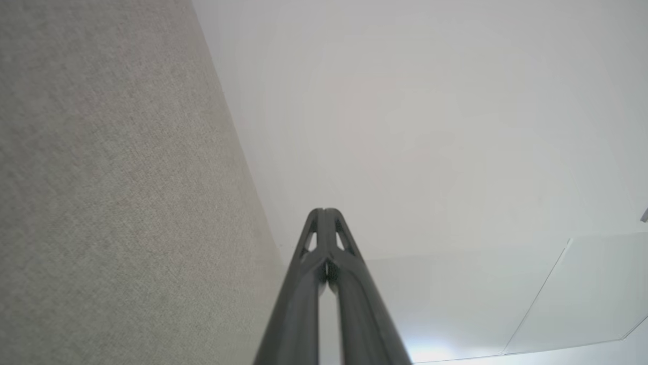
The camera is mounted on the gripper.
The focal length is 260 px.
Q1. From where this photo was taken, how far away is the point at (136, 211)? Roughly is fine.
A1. ~19 centimetres

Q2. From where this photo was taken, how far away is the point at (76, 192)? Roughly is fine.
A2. ~15 centimetres

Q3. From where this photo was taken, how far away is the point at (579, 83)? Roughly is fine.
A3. ~50 centimetres

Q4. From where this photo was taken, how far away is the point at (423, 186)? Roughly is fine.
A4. ~70 centimetres

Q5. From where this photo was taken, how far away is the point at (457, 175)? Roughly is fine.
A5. ~67 centimetres

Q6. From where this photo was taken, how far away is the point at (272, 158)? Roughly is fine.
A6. ~67 centimetres

